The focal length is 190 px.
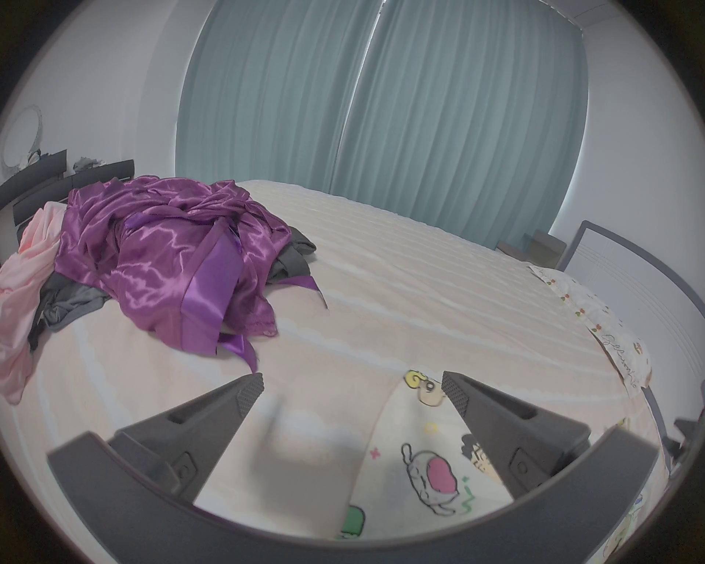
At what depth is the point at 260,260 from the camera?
0.19 meters

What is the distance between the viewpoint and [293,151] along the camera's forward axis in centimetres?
113.0

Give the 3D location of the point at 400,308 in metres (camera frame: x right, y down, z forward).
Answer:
(0.067, 0.036, 0.252)

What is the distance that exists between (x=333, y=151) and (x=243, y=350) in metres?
1.31

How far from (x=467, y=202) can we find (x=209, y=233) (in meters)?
1.40

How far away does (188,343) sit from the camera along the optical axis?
11.7 cm

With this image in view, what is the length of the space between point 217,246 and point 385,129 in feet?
4.18

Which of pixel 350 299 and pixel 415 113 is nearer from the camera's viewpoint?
pixel 350 299

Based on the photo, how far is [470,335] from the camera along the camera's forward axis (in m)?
0.24

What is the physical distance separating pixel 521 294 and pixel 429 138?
104.7 centimetres

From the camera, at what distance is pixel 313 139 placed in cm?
106.6

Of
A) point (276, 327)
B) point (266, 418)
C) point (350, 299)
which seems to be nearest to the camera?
point (266, 418)

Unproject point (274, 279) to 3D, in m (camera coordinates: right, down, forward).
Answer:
(-0.091, -0.002, 0.218)

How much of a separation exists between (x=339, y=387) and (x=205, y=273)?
0.14 metres

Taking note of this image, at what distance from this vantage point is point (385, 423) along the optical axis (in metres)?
0.12

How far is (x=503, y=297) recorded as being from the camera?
1.251 feet

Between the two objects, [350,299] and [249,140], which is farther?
[249,140]

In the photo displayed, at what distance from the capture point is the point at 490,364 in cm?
19.3

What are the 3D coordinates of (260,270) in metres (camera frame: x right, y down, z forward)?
(-0.094, -0.012, 0.187)

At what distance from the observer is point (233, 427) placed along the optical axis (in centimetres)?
6.2

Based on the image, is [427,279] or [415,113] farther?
[415,113]

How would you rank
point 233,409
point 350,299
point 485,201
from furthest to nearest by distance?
point 485,201, point 350,299, point 233,409

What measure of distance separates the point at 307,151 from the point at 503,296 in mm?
1347
